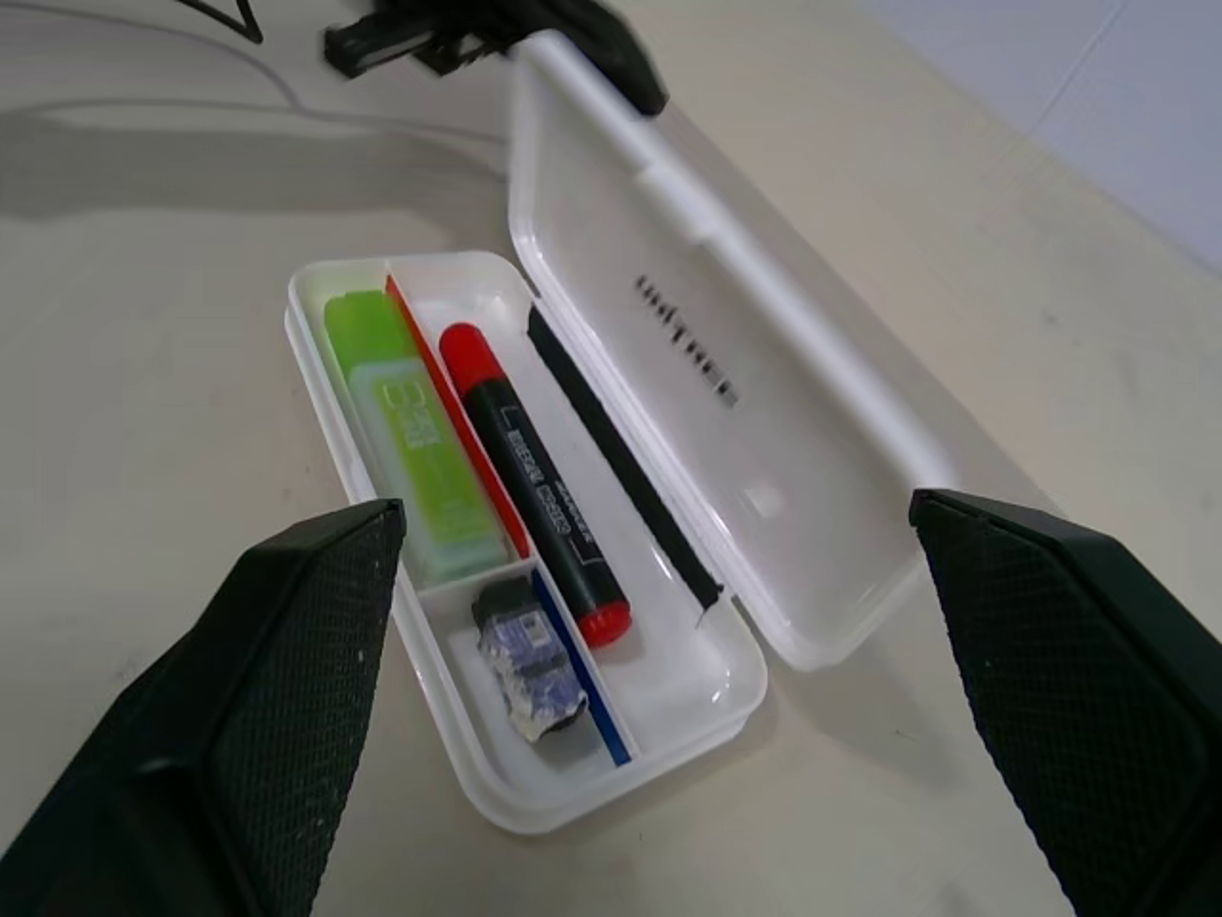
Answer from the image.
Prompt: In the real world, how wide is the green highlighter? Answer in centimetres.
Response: About 2.5 cm.

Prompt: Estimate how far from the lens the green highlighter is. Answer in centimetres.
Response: 22.9 cm, roughly.

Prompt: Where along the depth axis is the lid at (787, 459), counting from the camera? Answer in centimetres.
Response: Around 22.4 cm.

